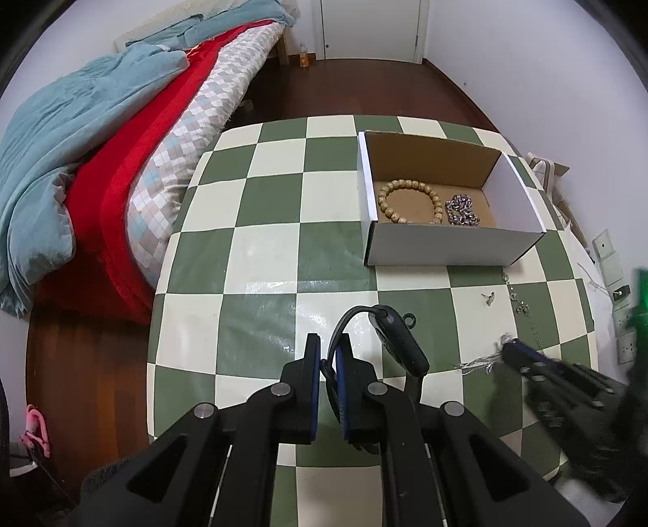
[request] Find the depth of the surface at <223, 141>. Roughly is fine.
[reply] 35 cm.
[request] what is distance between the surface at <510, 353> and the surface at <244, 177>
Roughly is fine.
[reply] 36 cm.
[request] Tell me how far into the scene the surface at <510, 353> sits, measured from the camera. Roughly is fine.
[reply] 16 cm.
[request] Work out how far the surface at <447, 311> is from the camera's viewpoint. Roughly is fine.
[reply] 22 cm.
